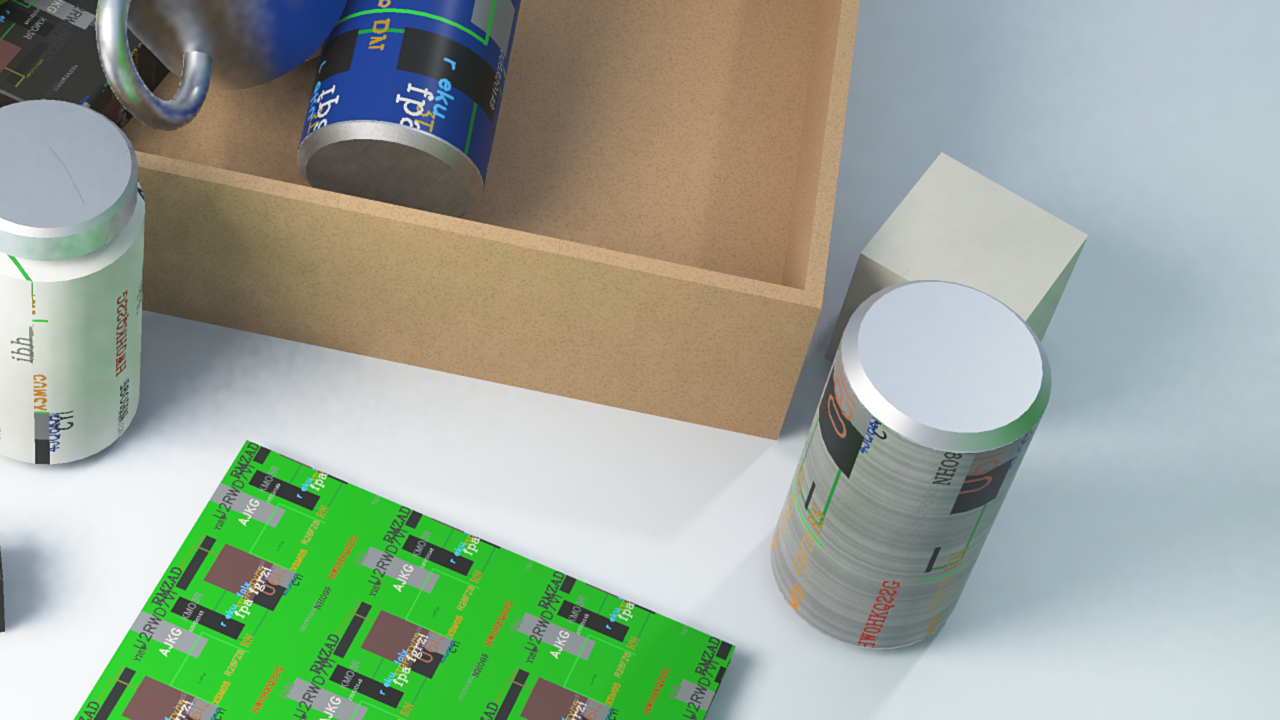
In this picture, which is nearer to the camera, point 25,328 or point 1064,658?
point 25,328

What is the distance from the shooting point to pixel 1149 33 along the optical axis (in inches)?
44.93

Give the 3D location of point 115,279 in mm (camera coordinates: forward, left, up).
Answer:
(867, 161, 25)

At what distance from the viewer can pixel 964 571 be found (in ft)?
3.005

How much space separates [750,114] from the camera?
1075mm

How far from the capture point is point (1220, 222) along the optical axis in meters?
1.084

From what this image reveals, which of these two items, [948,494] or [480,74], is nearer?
[948,494]

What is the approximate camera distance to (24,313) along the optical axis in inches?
33.96

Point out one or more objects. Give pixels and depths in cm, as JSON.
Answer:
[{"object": "can", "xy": [908, 461], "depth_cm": 85.4}]

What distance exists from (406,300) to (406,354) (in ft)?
0.097

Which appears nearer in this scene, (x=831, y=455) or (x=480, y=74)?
(x=831, y=455)

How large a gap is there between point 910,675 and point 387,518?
0.181 metres

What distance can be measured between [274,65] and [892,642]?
28.9 centimetres

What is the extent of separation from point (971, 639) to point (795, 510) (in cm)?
8.2

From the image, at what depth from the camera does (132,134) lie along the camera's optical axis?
1021 millimetres

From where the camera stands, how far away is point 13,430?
2.993ft

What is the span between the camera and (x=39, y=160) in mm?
853

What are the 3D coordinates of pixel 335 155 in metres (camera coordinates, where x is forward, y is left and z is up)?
(0.971, 0.105, 0.070)
